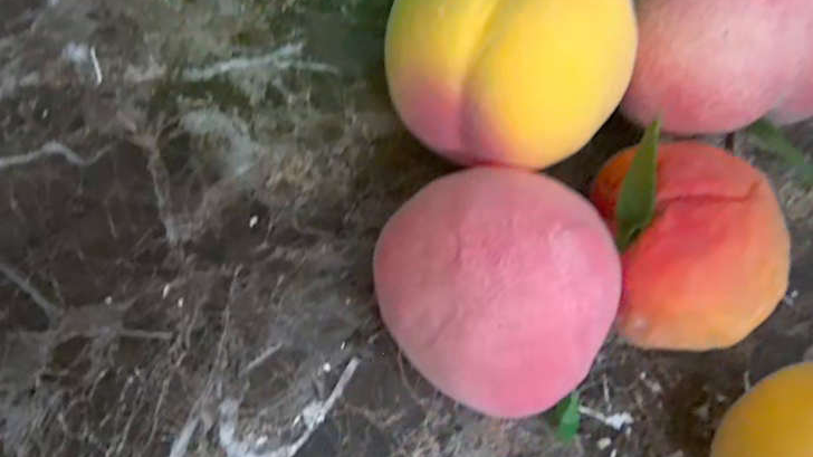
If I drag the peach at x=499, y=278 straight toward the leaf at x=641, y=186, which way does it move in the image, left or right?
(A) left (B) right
(B) right
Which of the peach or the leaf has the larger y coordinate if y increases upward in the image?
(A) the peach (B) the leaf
(B) the leaf
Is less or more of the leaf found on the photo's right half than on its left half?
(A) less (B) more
(B) more
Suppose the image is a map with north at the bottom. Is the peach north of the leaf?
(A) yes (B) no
(A) yes
